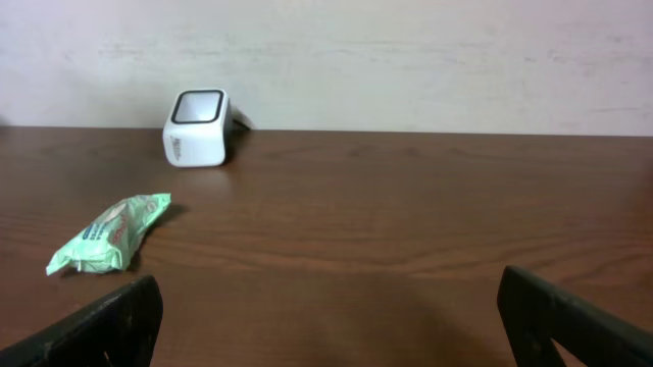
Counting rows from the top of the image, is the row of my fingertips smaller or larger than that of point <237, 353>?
Smaller.
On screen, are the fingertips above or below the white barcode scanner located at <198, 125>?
Below.
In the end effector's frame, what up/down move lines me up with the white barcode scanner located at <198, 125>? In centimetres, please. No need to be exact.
down: 5
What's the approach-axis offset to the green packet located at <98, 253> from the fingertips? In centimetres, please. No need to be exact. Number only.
17
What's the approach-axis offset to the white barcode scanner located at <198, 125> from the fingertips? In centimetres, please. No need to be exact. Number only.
39
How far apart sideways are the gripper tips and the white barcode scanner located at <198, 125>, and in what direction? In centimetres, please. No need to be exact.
left: 18
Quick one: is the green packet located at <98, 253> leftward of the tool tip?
Yes.
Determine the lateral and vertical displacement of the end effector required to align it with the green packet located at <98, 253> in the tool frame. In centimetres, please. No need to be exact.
left: 21; down: 11
